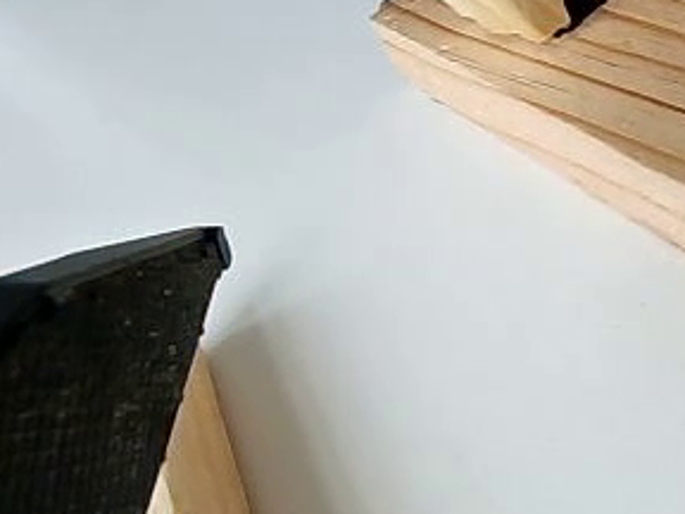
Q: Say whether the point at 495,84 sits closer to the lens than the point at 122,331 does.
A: No.
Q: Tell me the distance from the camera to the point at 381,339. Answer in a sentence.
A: The distance between the lens and the point at 381,339 is 16.7 cm.
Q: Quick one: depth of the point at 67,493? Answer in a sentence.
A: The range from the camera to the point at 67,493 is 7.4 cm.
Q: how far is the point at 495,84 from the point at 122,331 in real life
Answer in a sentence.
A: The vector from the point at 122,331 to the point at 495,84 has a length of 10.0 cm.
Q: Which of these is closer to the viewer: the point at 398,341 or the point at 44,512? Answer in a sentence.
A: Of the point at 398,341 and the point at 44,512, the camera is closer to the point at 44,512.
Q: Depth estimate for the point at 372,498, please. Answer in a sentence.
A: The camera is separated from the point at 372,498 by 14.6 cm.
